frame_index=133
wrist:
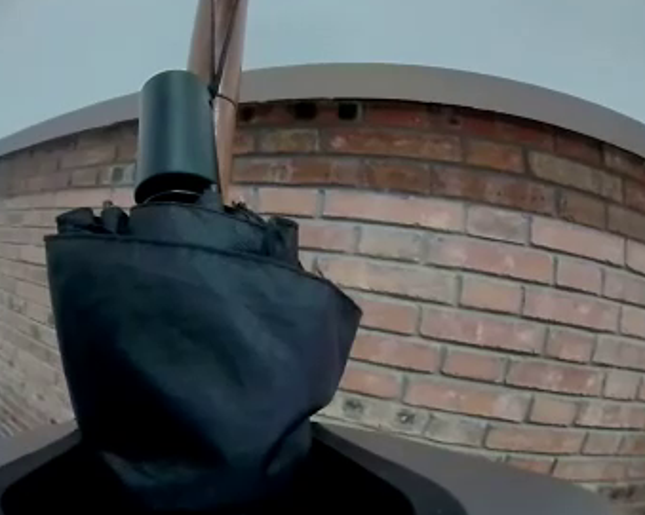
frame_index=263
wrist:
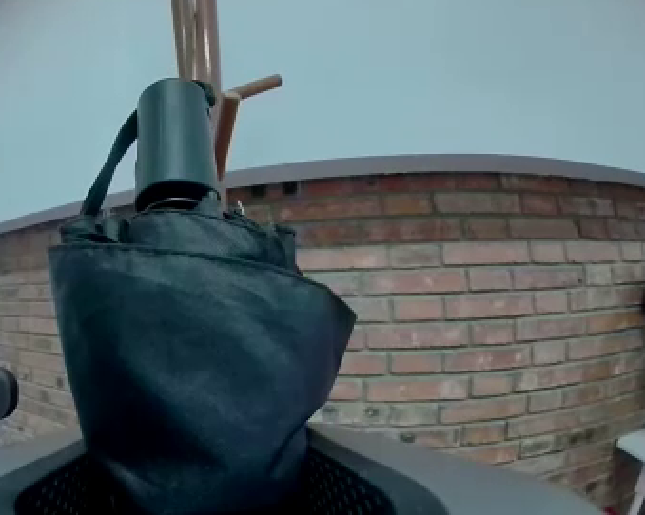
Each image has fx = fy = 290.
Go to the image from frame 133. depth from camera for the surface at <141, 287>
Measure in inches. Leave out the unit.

2.2

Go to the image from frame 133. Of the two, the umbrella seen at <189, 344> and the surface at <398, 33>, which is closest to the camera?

umbrella seen at <189, 344>

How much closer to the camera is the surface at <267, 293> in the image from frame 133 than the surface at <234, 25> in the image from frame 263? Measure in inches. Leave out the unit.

19.6

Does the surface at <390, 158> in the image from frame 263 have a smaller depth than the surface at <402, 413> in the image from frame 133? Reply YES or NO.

NO

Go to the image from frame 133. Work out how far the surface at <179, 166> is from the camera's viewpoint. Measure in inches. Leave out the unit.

3.8

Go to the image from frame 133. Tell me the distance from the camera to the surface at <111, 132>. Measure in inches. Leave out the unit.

21.9

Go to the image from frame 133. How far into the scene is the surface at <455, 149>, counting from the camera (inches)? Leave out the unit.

19.6

